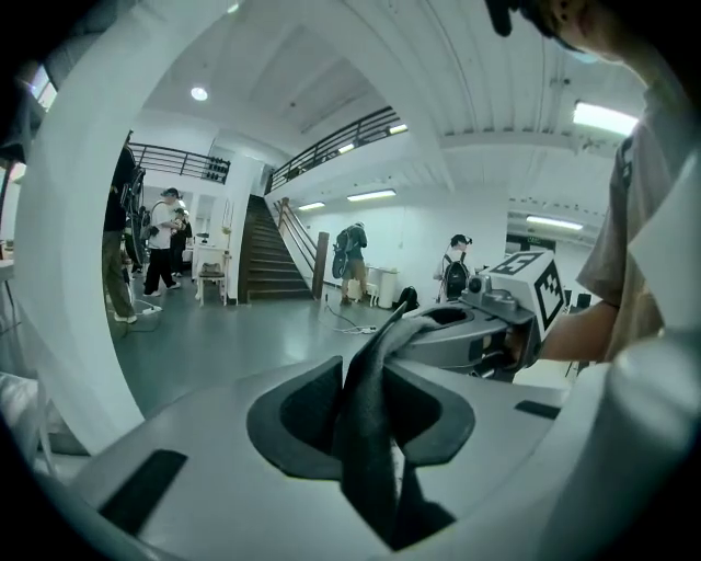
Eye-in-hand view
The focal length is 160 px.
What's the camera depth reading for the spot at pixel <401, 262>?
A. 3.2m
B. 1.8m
A.

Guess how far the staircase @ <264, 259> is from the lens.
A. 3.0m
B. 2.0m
A.

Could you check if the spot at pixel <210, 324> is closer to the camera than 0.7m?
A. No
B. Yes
A.

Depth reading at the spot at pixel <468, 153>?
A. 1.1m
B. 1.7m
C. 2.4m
B.

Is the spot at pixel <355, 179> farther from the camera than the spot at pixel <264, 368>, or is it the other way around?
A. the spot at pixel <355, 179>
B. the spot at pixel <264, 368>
A.

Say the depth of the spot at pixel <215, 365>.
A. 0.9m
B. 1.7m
A.

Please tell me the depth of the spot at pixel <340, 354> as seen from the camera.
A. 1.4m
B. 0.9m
A.

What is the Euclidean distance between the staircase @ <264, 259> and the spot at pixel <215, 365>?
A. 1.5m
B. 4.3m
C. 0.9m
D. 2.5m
D.

